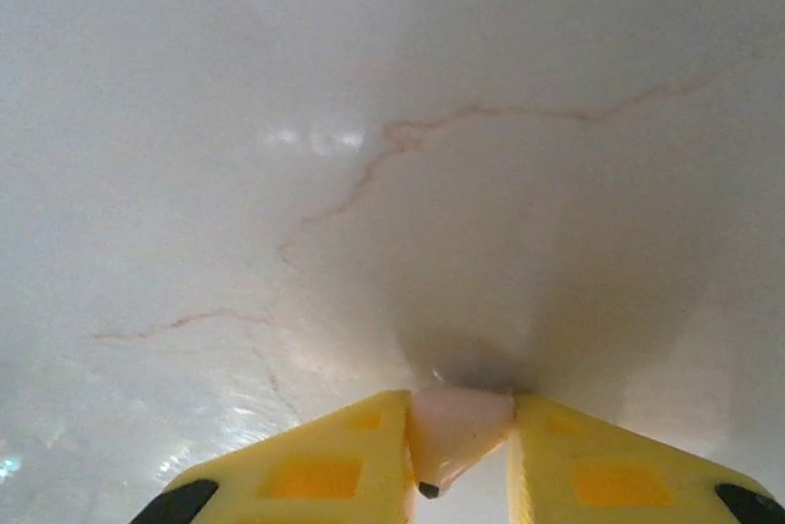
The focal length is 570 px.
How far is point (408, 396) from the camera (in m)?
0.09
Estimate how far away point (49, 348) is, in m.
0.11
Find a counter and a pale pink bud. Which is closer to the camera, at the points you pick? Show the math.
Counter: pixel (459, 91), depth ~ 5.9 cm
Pale pink bud: pixel (457, 428), depth ~ 8.2 cm
Comparison: 5.9 < 8.2
Closer to the camera: counter
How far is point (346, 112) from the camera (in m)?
0.06
